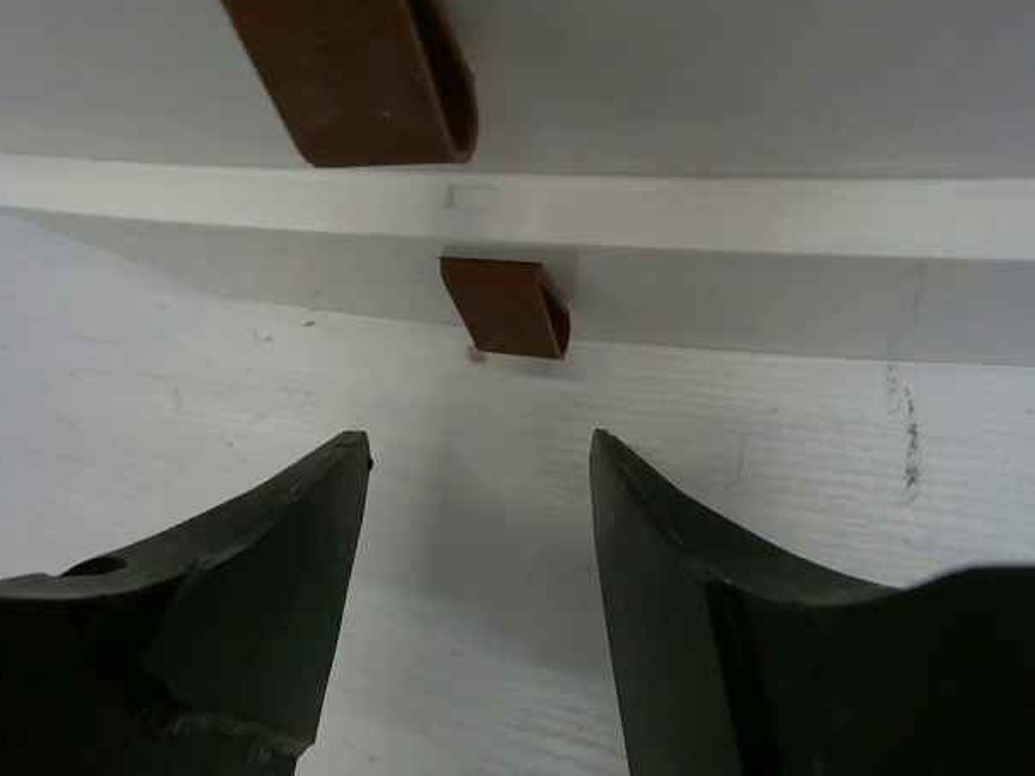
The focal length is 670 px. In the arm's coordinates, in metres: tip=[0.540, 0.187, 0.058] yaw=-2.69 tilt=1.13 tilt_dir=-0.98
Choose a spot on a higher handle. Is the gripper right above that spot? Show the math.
Higher handle: at (353, 53)
Where the gripper would land: (517, 465)
Gap right in the picture ≈ 0.016 m (measured in the arm's xy plane; from this camera angle, the point appears left of the landing spot)
Gap up in the picture ≈ 0.030 m
Picture right, in the arm's axes = (cos(yaw), sin(yaw)) = (cos(-2.69), sin(-2.69)) = (-0.900, -0.436)
Picture up, in the arm's axes = (-sin(yaw), cos(yaw)) = (0.436, -0.900)
Move = gap right * picture right + gap up * picture up = 0.016 * (-0.900, -0.436) + 0.030 * (0.436, -0.900) = (-0.001, -0.034) m
Goal = tip + move = (0.540, 0.187) + (-0.001, -0.034) = (0.539, 0.153) m
Length of the move = sqrt((-0.001)^2 + (-0.034)^2) = 0.034 m
Lined up (within 0.02 m)? 0.034 >= 0.02, so no
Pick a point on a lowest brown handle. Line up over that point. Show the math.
Lowest brown handle: at (506, 305)
Where the gripper would land: (517, 465)
Gap right in the picture ≈ 0.013 m
Gap up in the picture ≈ 0.026 m
Picture right, in the arm's axes = (cos(yaw), sin(yaw)) = (cos(-2.69), sin(-2.69)) = (-0.900, -0.436)
Picture up, in the arm's axes = (-sin(yaw), cos(yaw)) = (0.436, -0.900)
Move = gap right * picture right + gap up * picture up = 0.013 * (-0.900, -0.436) + 0.026 * (0.436, -0.900) = (0.000, -0.029) m
Goal = tip + move = (0.540, 0.187) + (0.000, -0.029) = (0.540, 0.158) m
Length of the move = sqrt(0.000^2 + (-0.029)^2) = 0.029 m
Lined up already (within 0.02 m)? 0.029 >= 0.02, so no
